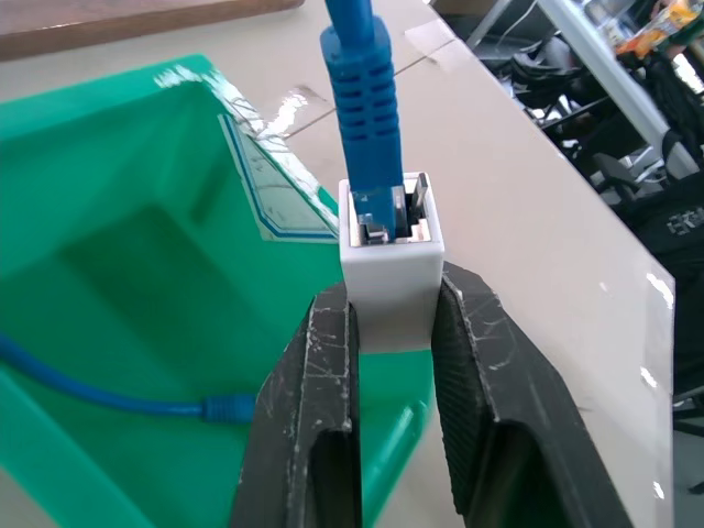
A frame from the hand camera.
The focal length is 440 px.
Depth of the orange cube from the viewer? I can't see the orange cube here.
In this picture, how far from the camera is the white coupler? 78 millimeters.
